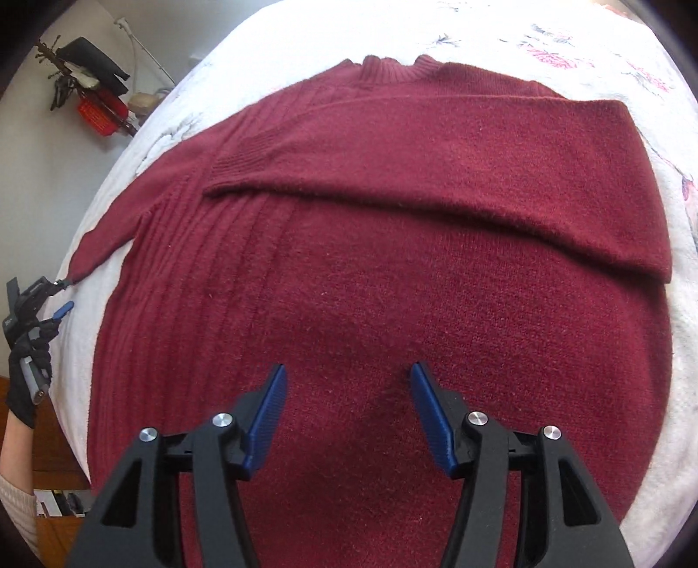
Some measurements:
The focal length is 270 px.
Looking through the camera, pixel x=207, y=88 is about 41.0 cm away.
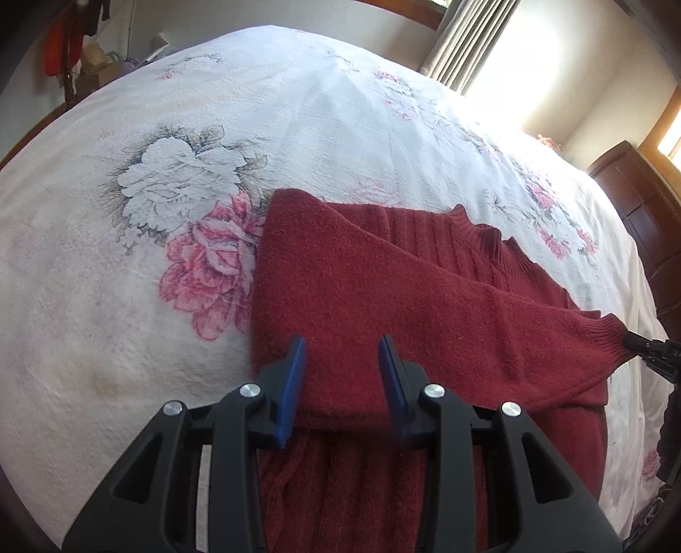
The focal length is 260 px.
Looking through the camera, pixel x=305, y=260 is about 17.5 cm away.
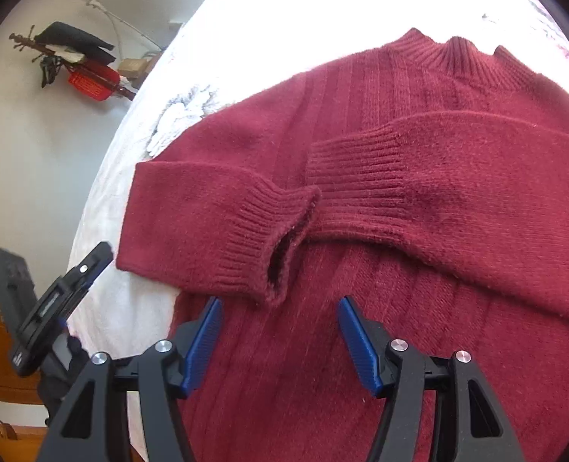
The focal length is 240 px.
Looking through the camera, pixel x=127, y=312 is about 25.2 cm away.
